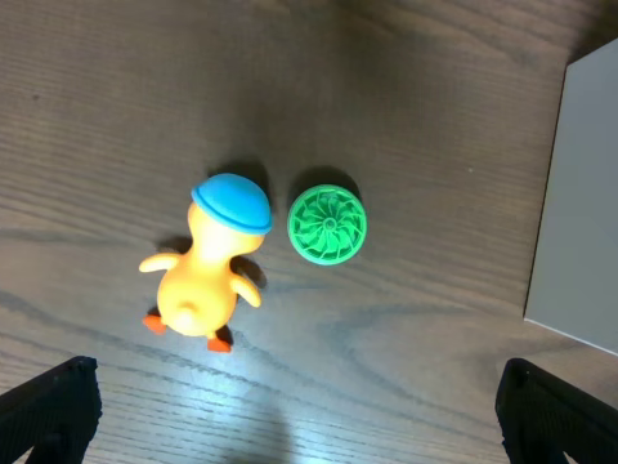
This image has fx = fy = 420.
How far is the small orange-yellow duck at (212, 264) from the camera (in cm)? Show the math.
Physical size ≈ 9.9 cm
Opposite edges: (172, 327), (261, 190)
Size in pixels = √((261 − 172)² + (327 − 190)²) = 163 px
Depth = focal length × physical size / size in pixels = 420 × 9.9 / 163 = 25.5 cm
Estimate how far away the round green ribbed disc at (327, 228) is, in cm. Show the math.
Physical size ≈ 5.2 cm
Opposite edges: (327, 184), (327, 264)
Size in pixels = 264 − 184 = 80 px
Depth = focal length × physical size / size in pixels = 420 × 5.2 / 80 = 27.3 cm
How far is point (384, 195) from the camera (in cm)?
29.7
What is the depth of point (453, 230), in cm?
29.9
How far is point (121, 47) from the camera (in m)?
0.288
